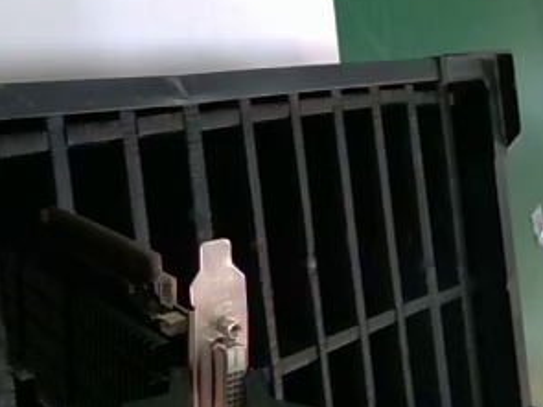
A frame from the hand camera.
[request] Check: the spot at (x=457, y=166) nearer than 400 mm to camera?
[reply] no
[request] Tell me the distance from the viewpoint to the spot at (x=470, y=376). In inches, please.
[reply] 21.9 in
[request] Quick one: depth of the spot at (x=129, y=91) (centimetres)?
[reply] 32.1 cm
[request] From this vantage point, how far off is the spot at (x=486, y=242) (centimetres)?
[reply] 54.7 cm
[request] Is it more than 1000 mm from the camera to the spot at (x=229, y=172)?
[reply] no
